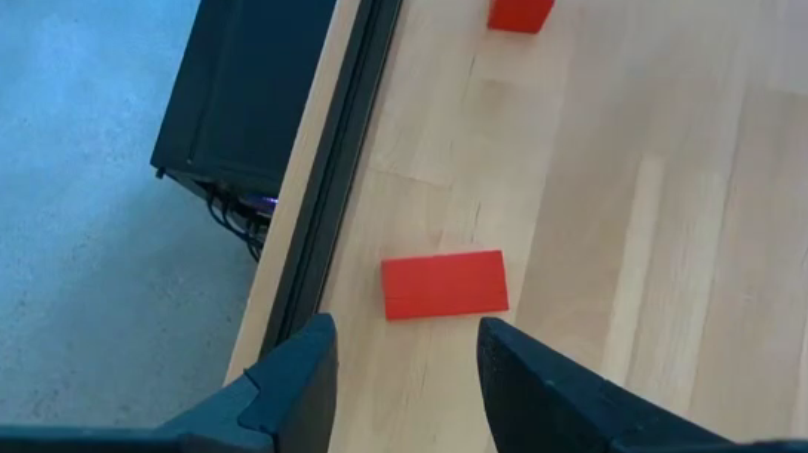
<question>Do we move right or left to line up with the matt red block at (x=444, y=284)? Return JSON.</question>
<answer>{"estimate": "right"}</answer>
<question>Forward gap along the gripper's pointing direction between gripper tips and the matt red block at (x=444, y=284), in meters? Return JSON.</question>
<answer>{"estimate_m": 0.122}</answer>
